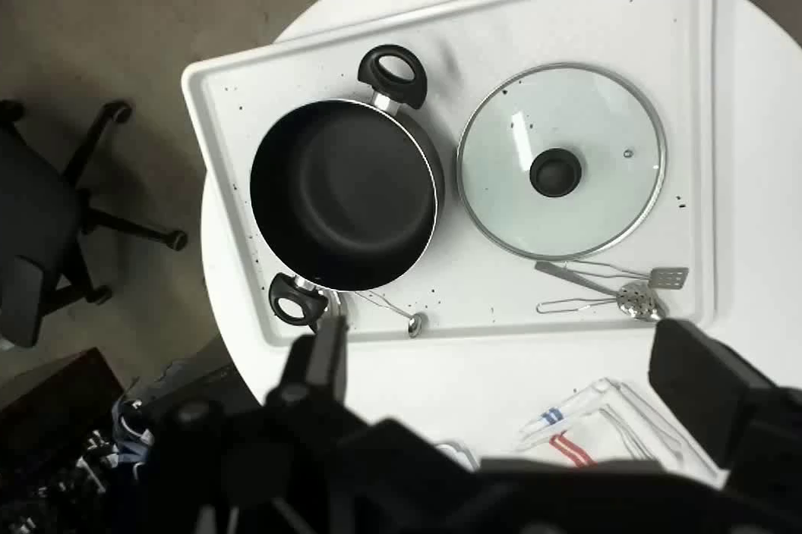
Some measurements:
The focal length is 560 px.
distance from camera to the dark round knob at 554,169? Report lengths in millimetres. That's 643 millimetres.
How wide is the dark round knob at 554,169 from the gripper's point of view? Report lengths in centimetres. Roughly 5.8 centimetres.
